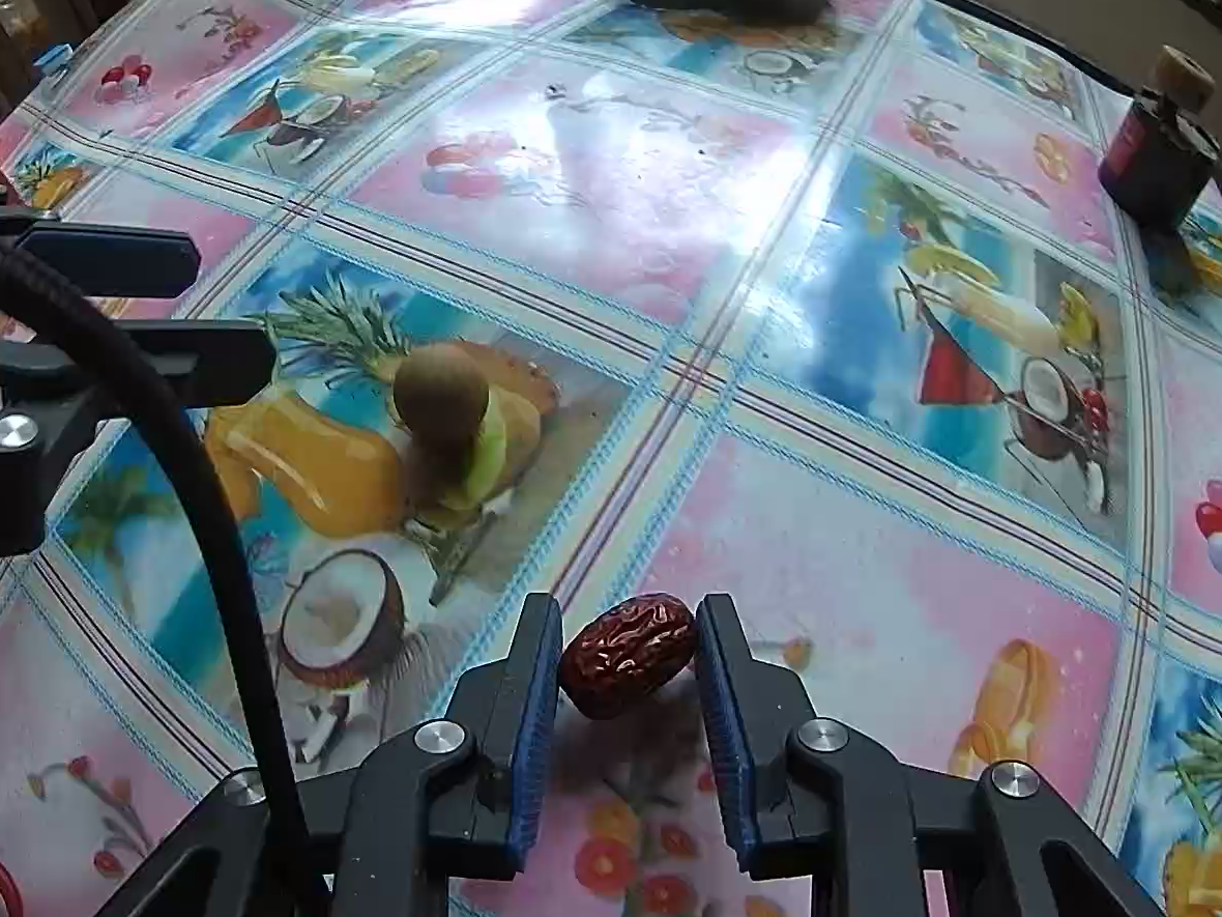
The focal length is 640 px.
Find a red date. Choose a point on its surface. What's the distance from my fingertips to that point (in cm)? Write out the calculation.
Where the fingertips would meet: pixel (621, 631), depth ≈ 12.9 cm
Red date: pixel (642, 641), depth ≈ 11.1 cm
Forward = object depth - fingertip depth = 11.1 - 12.9 = -1.8 cm
Right of the fingertips ≈ 0.4 cm
Down from the fingertips ≈ -0.3 cm
Total distance = √(forward² + right² + down²) = √((-1.8)² + 0.4² + (-0.3)²) = 1.9 cm
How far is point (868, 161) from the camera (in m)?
0.221
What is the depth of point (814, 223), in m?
0.198
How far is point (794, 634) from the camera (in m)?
0.133
